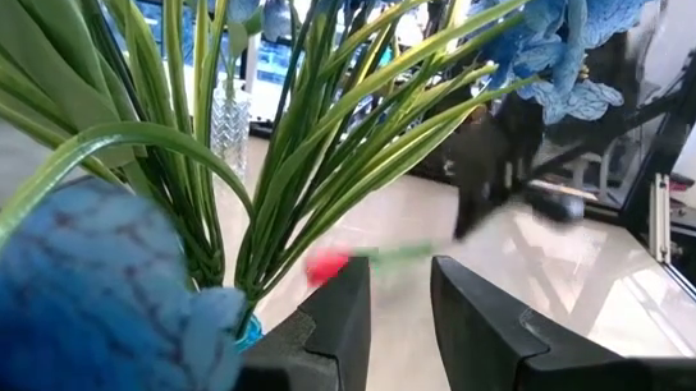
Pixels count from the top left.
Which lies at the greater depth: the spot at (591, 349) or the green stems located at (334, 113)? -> green stems located at (334, 113)
